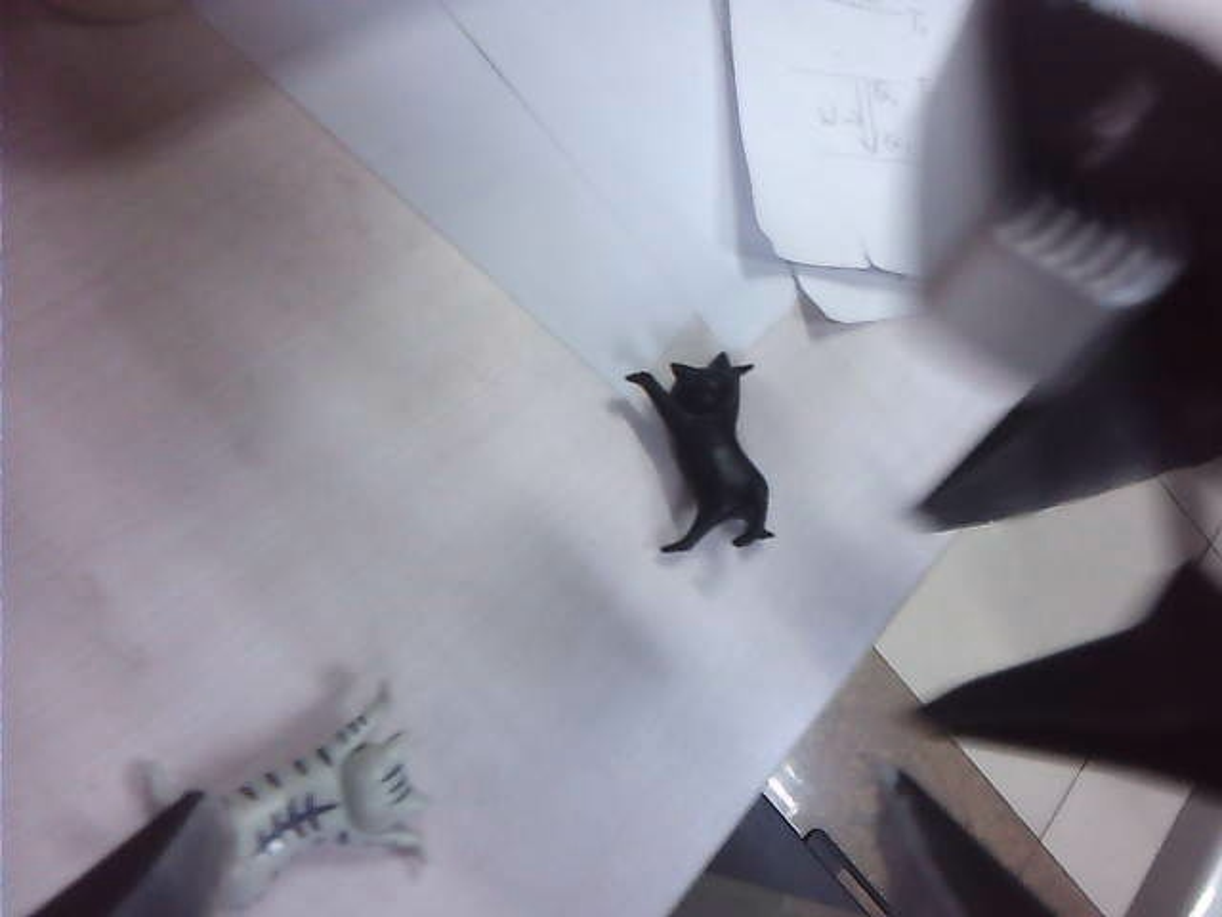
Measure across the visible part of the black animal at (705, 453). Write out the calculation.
Actual span ≈ 4.5 cm
Edge pixels: (688, 368), (719, 521)
Span in pixels = √((719 - 688)² + (521 - 368)²) = 156 px
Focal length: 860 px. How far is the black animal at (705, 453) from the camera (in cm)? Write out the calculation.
Distance from the camera = focal length × actual span / span in pixels = 860 × 4.5 / 156 = 24.8 cm
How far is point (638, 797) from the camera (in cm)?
22.8
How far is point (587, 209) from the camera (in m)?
0.258
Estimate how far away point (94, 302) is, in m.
0.203
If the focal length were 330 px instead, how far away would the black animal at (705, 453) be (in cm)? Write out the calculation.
Distance from the camera = focal length × actual span / span in pixels = 330 × 4.5 / 156 = 9.5 cm
